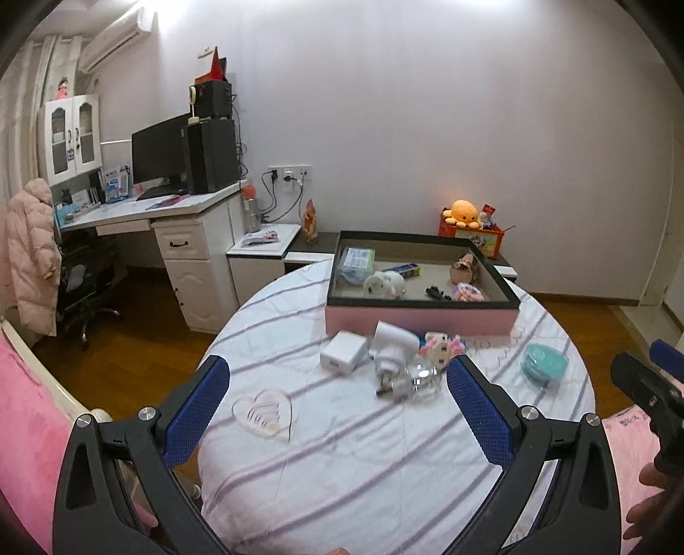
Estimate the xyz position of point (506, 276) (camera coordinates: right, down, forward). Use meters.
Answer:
(0.858, -0.027, 1.123)

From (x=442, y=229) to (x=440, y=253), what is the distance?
3.088ft

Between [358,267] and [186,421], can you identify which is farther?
[358,267]

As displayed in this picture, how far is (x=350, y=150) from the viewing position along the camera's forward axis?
1.281 meters

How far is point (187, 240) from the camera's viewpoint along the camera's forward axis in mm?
1041

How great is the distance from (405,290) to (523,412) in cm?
38.1

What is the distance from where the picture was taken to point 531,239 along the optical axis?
1.371m

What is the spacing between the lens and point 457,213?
119.9cm

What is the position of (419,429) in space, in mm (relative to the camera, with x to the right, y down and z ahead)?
(85, 151, 227)

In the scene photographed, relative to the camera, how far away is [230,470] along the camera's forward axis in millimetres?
186

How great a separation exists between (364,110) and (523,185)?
1.028 metres

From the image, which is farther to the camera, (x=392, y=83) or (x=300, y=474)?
(x=392, y=83)

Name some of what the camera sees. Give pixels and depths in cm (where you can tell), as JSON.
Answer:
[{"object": "clear heart", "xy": [263, 412]}, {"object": "cloth", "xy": [351, 461], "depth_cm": 20.1}, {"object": "white plug", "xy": [393, 342], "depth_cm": 28.6}, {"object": "white charger", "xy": [343, 352], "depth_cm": 29.9}, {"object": "plush", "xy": [464, 214], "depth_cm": 117.6}]

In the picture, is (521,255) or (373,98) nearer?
(373,98)

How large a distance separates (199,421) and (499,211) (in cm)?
169.1

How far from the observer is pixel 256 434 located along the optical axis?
222 millimetres

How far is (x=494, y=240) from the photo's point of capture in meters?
1.208

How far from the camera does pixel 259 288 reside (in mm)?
1326
